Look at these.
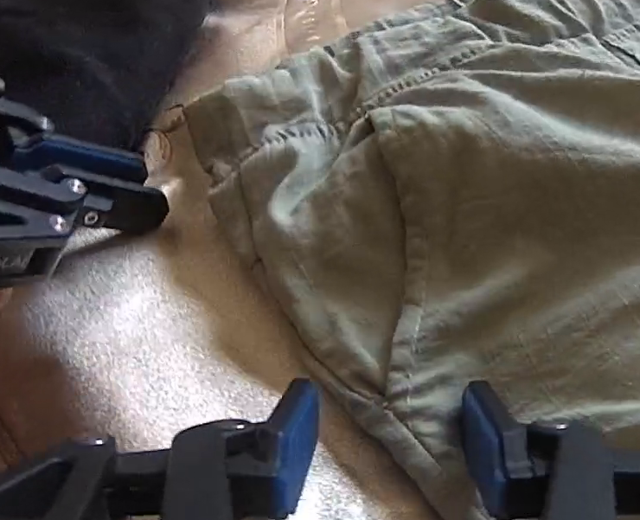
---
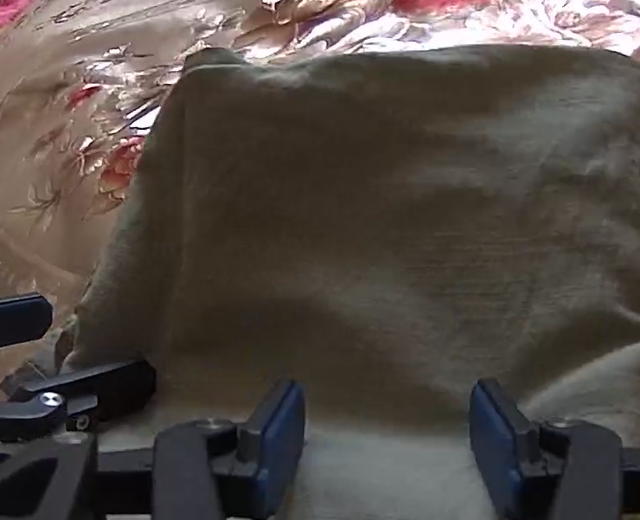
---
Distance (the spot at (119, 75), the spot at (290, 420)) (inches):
15.2
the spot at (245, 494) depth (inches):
3.7
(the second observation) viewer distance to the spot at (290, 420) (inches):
4.8
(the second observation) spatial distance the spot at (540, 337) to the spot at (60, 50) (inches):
20.5
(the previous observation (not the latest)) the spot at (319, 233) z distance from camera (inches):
7.5
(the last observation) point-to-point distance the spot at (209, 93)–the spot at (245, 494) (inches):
6.1
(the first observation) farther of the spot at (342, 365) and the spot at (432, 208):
spot at (432, 208)
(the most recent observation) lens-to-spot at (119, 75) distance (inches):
17.4
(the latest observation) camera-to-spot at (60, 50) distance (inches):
20.9
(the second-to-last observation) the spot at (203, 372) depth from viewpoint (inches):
7.1
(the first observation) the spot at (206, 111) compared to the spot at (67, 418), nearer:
spot at (67, 418)
